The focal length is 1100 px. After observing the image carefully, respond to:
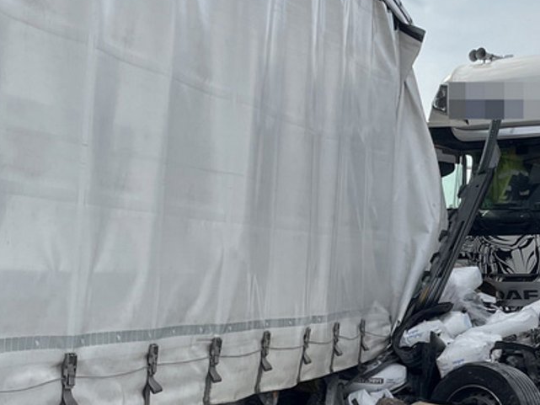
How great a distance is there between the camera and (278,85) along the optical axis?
7.05 m

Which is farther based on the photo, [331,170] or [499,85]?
[499,85]

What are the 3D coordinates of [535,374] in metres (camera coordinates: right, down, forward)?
(2.31, 1.49, 9.32)

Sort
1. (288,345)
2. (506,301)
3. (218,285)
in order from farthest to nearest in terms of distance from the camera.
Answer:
(506,301) > (288,345) > (218,285)

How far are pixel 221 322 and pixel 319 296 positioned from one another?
189 cm

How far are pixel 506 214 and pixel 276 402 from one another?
4.91 m

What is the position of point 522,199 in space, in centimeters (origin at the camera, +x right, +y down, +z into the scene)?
(272, -4, 1165)

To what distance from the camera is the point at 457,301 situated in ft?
36.1

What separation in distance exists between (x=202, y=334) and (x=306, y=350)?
190 centimetres

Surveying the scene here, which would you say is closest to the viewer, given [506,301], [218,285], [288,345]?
[218,285]

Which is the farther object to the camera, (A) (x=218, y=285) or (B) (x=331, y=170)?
(B) (x=331, y=170)

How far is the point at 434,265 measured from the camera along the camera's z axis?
35.8ft

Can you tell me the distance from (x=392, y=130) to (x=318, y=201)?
225 cm

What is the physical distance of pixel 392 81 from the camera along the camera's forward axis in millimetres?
9940

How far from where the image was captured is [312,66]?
303 inches

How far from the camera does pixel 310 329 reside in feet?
25.8

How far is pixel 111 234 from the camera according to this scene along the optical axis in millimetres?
5089

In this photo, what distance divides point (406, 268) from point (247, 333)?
406 cm

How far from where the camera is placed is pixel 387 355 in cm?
1013

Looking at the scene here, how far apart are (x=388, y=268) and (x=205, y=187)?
4.34 meters

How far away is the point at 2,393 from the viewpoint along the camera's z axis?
4.34m

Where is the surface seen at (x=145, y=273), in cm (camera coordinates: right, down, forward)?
(-59, 34, 540)
